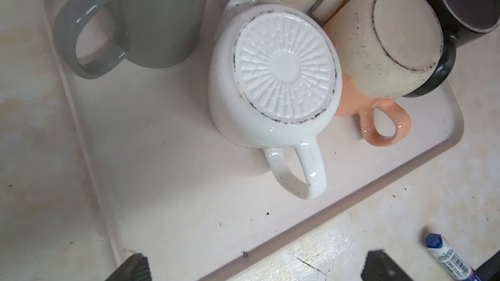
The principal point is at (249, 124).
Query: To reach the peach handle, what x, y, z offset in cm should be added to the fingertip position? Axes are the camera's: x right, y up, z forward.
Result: 11.8, 5.9, 15.1
